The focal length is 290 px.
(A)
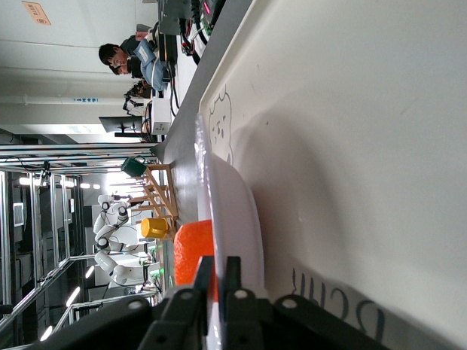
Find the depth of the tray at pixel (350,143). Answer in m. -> 0.127
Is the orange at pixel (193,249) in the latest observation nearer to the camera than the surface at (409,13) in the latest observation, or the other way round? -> surface at (409,13) in the latest observation
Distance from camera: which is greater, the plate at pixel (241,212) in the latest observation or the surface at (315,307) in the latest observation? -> plate at pixel (241,212) in the latest observation
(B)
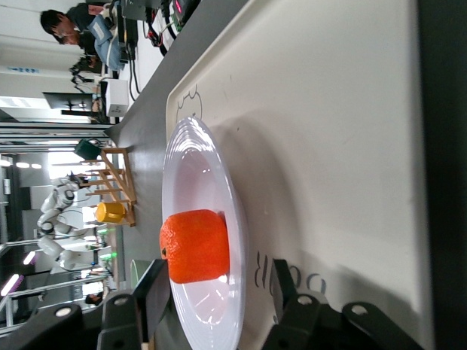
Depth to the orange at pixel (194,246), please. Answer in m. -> 0.239
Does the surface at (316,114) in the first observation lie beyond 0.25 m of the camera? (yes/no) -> no
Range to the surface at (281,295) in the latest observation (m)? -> 0.123
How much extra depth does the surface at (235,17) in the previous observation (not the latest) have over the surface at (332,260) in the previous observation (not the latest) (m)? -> 0.149
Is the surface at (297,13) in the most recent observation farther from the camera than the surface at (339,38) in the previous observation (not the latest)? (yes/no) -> yes
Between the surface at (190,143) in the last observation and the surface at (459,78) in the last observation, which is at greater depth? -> surface at (190,143) in the last observation
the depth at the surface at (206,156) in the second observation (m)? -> 0.226
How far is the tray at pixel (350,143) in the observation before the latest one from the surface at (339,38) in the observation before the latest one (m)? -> 0.049
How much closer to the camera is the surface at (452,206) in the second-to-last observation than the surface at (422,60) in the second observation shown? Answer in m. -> 0.026
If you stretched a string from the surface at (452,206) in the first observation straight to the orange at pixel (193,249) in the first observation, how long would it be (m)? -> 0.156
